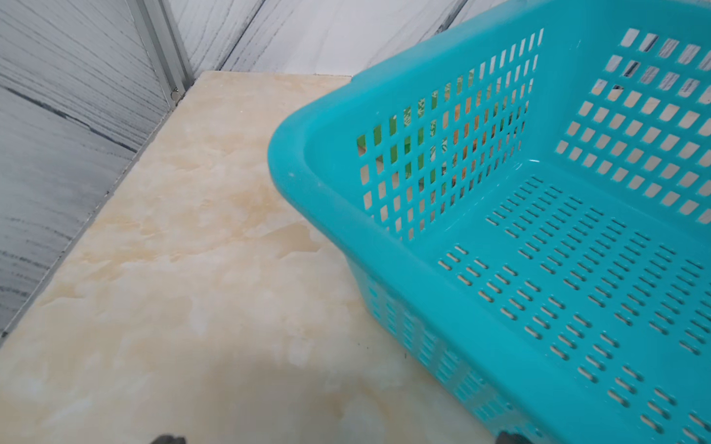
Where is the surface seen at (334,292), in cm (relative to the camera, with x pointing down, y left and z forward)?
(3.9, 1.3, 18.9)

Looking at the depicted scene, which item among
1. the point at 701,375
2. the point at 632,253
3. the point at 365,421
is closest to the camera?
the point at 365,421

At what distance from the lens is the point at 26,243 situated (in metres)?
0.218

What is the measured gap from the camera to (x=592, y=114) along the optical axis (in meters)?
0.245

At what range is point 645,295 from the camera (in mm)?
198

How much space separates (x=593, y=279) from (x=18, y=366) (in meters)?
0.322

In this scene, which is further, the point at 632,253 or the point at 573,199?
the point at 573,199

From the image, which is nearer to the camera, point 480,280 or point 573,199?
point 480,280

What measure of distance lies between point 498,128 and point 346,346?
163 mm

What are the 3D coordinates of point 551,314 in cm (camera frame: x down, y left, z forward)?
(4.9, -10.8, 18.8)

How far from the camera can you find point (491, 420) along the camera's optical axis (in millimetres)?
136

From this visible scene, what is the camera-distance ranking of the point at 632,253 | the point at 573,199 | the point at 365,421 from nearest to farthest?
1. the point at 365,421
2. the point at 632,253
3. the point at 573,199

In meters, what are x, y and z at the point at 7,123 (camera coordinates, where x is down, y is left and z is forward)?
(-0.064, 0.243, 0.216)

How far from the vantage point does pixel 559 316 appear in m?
0.186

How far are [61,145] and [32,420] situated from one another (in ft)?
0.668

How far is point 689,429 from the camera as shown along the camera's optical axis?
0.496 ft

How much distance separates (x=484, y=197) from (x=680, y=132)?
0.110 m

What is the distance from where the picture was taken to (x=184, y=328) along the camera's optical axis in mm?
170

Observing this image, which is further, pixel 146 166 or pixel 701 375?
pixel 146 166

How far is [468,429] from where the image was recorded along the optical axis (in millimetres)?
148

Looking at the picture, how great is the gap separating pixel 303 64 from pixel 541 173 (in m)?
0.247

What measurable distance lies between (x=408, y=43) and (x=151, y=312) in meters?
0.320

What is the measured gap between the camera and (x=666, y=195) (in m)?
0.232
